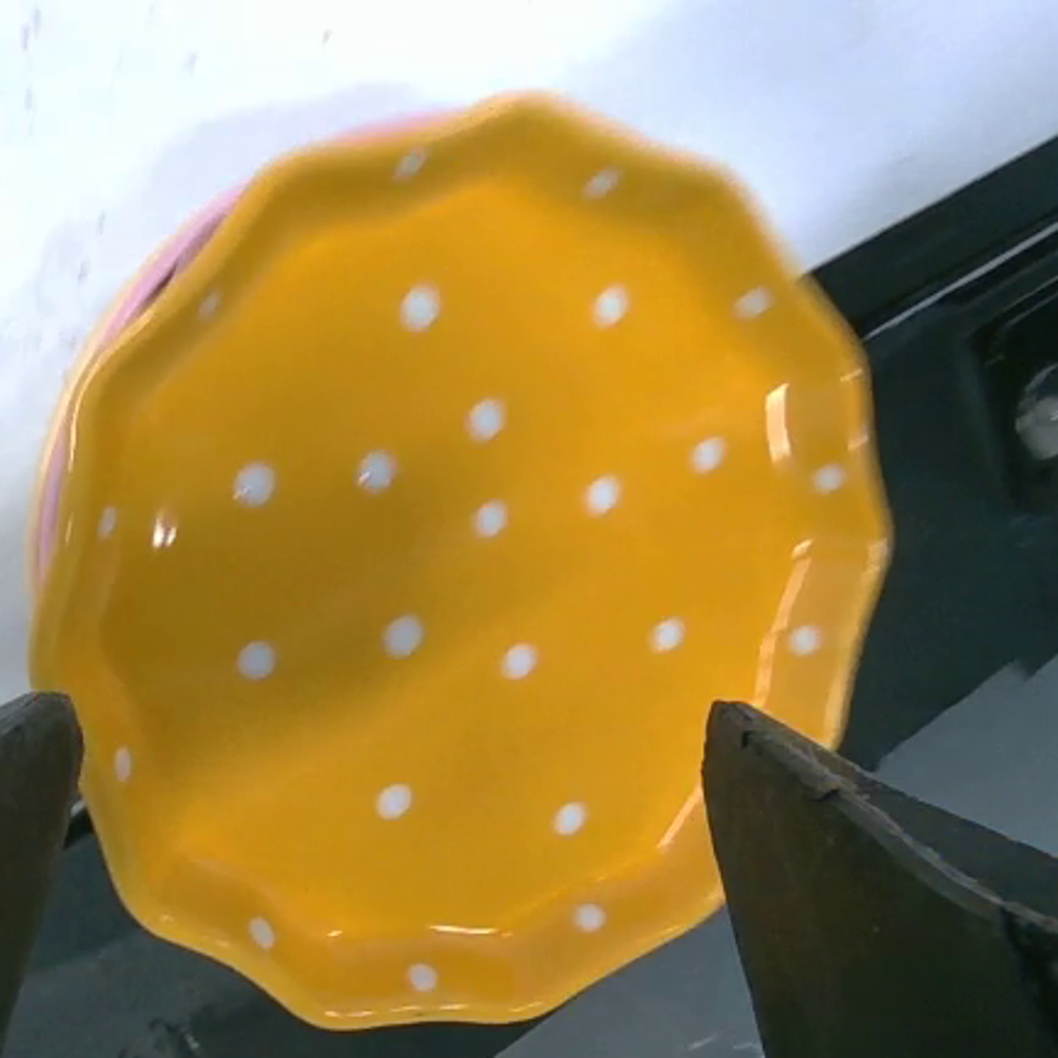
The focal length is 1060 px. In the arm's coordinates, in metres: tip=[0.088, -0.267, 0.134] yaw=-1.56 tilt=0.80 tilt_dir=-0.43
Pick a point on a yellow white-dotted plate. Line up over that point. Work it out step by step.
Yellow white-dotted plate: at (470, 499)
Where the gripper would land: (259, 624)
Gap right in the image ≈ 0.047 m
Gap up in the image ≈ 0.023 m
Image right, in the arm's axes = (cos(yaw), sin(yaw)) = (cos(-1.56), sin(-1.56)) = (0.011, -1.000)
Image up, in the arm's axes = (-sin(yaw), cos(yaw)) = (1.000, 0.011)
Move = gap right × image right + gap up × image up = 0.047 × (0.011, -1.000) + 0.023 × (1.000, 0.011) = (0.024, -0.047) m
Goal = tip + move = (0.088, -0.267) + (0.024, -0.047) = (0.112, -0.314) m
Distance to move = √(0.024² + (-0.047)²) = 0.053 m
Lined up before the move (within 0.02 m)? 0.053 ≥ 0.02, so no
